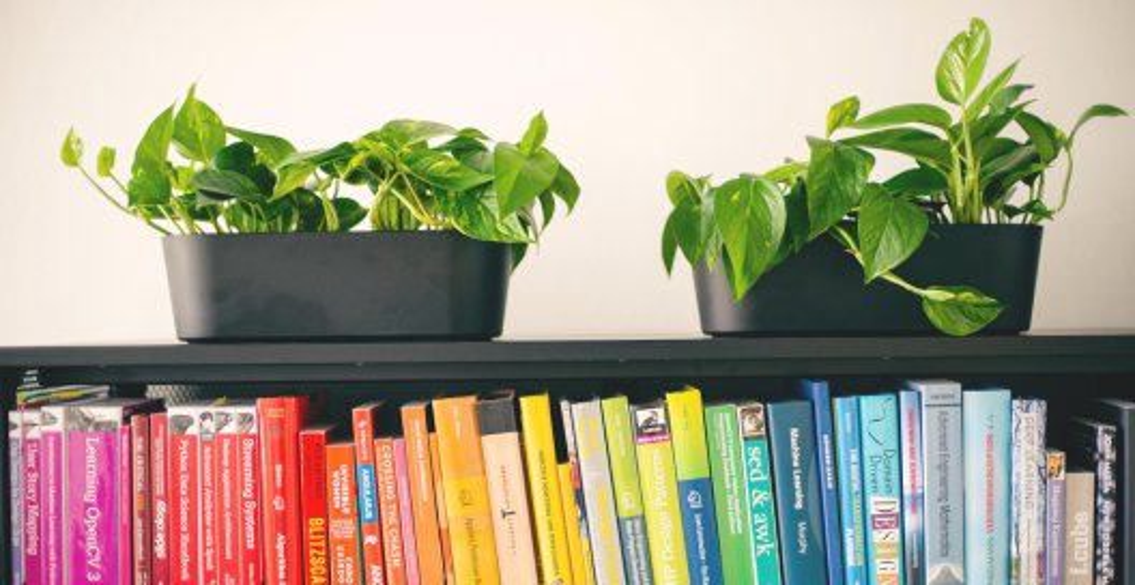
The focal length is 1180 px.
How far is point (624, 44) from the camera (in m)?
1.374
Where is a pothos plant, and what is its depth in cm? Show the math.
Pixel: (332, 181)
Opposite edges: (65, 164), (577, 190)
Size in the image = √((577 − 65)² + (190 − 164)²) = 513 px
True size ≈ 45.7 cm
Distance from the camera = focal length × true size ÷ size in the image = 1180 × 45.7 ÷ 513 = 105.1 cm
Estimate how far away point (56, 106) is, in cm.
139.4
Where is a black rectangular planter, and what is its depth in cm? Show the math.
Pixel: (336, 284)
Opposite edges: (173, 284), (508, 280)
Size in the image = √((508 − 173)² + (284 − 280)²) = 335 px
True size ≈ 30.0 cm
Distance from the camera = focal length × true size ÷ size in the image = 1180 × 30.0 ÷ 335 = 105.7 cm
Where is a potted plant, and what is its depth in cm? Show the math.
Pixel: (312, 209)
Opposite edges: (63, 162), (570, 205)
Size in the image = √((570 − 63)² + (205 − 162)²) = 509 px
True size ≈ 45.4 cm
Distance from the camera = focal length × true size ÷ size in the image = 1180 × 45.4 ÷ 509 = 105.2 cm
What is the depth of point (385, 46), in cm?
138.2
